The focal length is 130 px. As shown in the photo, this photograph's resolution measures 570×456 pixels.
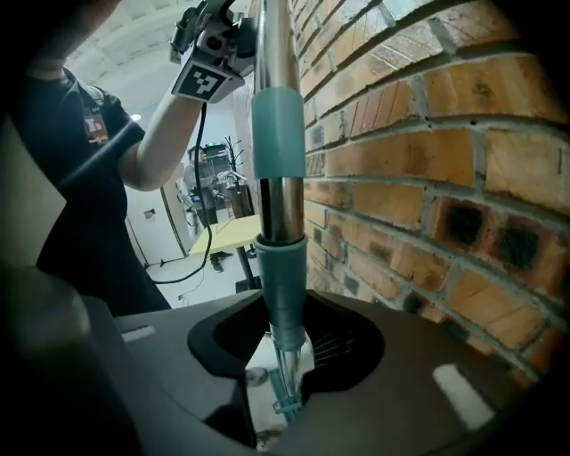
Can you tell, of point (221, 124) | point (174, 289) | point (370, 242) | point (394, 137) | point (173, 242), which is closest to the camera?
point (394, 137)

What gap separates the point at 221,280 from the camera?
1618 millimetres

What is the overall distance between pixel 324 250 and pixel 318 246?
33mm

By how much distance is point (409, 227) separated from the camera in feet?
0.413

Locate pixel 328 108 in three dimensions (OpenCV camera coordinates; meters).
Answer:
(0.075, -0.210, 0.189)

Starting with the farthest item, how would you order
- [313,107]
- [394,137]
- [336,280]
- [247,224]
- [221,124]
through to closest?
[221,124]
[247,224]
[336,280]
[313,107]
[394,137]

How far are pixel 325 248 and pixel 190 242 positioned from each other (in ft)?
10.091

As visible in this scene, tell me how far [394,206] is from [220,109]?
638.8 cm

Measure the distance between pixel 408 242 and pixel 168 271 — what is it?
9.792ft

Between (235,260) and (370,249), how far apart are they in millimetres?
2139

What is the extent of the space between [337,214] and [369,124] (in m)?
0.166

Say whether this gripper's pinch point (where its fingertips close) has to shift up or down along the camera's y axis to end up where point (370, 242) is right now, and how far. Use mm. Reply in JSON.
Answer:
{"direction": "up", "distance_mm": 25}

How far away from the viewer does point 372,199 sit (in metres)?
0.171

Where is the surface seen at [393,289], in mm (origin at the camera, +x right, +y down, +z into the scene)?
(159, 96, 157)

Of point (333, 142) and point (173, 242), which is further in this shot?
point (173, 242)

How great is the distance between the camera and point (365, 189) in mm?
179

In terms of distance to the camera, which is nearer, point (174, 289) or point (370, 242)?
point (370, 242)

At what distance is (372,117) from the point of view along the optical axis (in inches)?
4.95

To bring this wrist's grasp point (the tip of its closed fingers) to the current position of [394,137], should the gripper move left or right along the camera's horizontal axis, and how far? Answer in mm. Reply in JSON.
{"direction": "right", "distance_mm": 131}

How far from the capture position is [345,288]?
0.934 ft

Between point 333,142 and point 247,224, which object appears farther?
point 247,224

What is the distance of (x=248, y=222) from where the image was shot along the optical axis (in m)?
1.245

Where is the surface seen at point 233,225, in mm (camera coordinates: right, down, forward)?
(-491, 3, 1207)

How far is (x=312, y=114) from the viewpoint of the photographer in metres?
0.237

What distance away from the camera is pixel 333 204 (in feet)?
0.866

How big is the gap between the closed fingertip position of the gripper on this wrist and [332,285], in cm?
29.2

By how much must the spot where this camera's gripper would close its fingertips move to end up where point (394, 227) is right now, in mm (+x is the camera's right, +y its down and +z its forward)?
(147, -50, 39)
